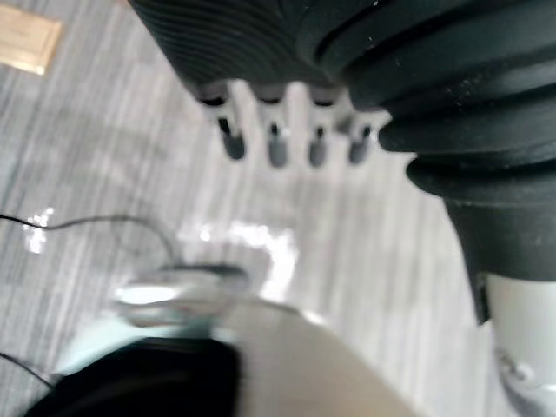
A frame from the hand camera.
[INFO] depth at the spot at pixel [404, 124]: 2.5 inches
[INFO] the spot at pixel [271, 14] / the spot at pixel [305, 38] distance: 0.4 inches
[INFO] lens-to-spot at pixel [271, 14] distance: 2.6 inches
[INFO] distance from the spot at pixel [404, 124] to the spot at pixel [354, 285]: 24.3 inches
[INFO] estimated depth of the spot at pixel [259, 31]: 2.8 inches
[INFO] range to the spot at pixel [421, 335]: 26.7 inches
